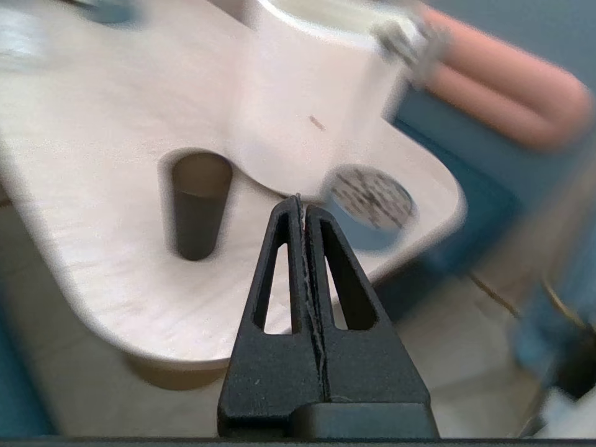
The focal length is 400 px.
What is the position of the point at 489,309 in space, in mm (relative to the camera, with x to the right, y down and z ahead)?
(729, 330, 1606)

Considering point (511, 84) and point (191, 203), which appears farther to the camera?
point (511, 84)

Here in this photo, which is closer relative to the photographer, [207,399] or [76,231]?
[76,231]

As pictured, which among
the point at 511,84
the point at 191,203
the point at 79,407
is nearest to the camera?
the point at 191,203

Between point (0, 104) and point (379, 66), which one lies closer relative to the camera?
point (379, 66)

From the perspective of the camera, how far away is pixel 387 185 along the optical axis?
0.607 meters

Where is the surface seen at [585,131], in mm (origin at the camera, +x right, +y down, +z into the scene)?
(829, -265, 1244)

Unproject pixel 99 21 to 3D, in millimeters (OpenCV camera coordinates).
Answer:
(-474, -482, 929)

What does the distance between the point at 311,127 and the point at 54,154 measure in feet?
1.274

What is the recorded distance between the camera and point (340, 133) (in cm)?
53.0

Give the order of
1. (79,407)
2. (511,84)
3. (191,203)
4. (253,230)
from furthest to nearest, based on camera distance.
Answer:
(511,84) > (79,407) > (253,230) > (191,203)

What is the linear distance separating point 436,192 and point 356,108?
31.0 cm

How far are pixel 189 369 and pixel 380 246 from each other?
298mm

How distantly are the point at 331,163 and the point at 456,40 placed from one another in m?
0.975

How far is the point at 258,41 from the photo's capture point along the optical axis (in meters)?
0.511

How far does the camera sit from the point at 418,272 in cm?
109.7

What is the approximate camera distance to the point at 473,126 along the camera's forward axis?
4.694ft

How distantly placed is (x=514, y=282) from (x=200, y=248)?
57.31 inches

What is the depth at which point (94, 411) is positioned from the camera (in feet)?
3.259

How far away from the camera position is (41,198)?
0.511m

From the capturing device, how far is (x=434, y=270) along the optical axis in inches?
42.35

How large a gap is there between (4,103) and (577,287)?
3.593 ft

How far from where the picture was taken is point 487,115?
1.351 meters
